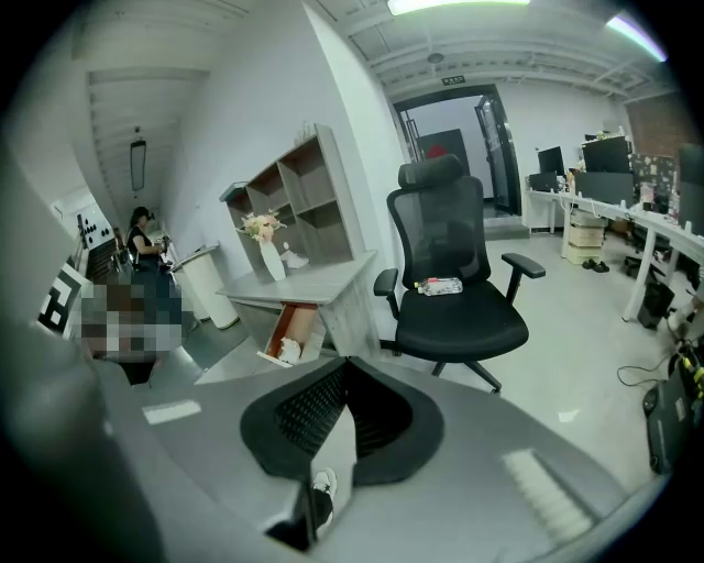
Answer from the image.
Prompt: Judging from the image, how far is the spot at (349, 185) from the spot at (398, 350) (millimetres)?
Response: ~789 millimetres.

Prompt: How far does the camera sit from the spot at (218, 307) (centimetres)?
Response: ~141.5 centimetres.

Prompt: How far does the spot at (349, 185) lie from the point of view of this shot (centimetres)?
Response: ~75.3 centimetres.

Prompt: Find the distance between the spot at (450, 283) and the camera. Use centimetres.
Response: ~85.6 centimetres.

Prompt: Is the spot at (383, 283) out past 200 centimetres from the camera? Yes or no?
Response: No.

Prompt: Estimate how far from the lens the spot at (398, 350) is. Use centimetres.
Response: ~65.9 centimetres.

